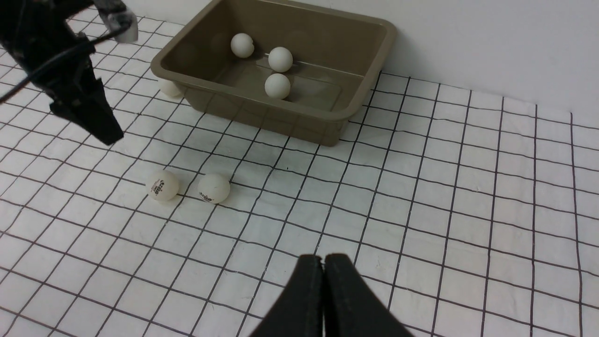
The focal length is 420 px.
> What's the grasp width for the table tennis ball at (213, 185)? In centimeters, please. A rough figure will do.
4 centimetres
